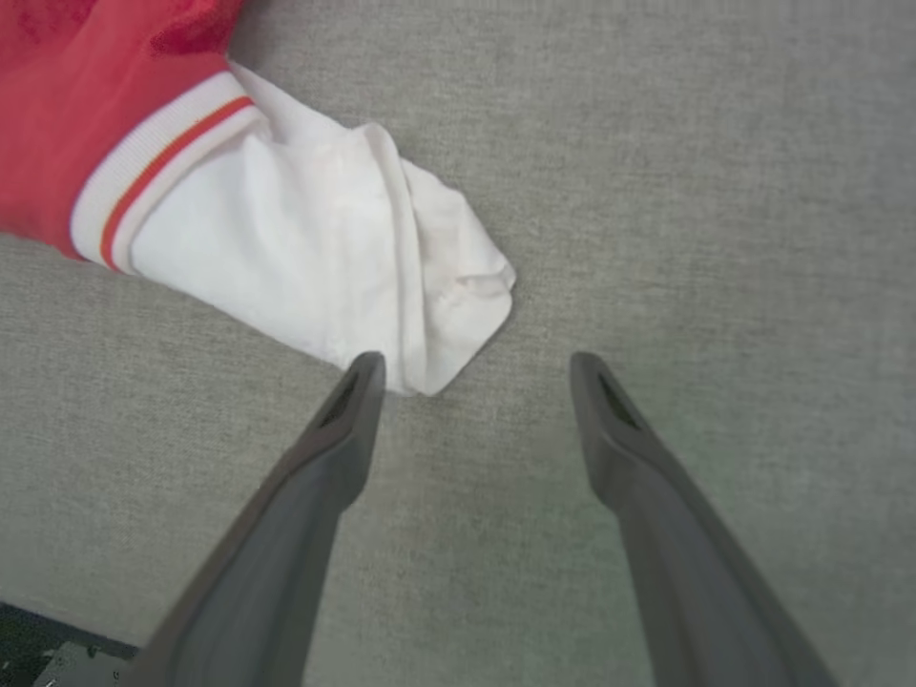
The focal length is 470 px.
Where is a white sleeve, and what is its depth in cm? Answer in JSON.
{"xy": [305, 232], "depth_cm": 12.2}
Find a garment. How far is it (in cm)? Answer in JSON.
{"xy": [68, 130], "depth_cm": 12.1}
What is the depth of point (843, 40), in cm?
13.1
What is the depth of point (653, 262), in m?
0.130
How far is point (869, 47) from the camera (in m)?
0.129
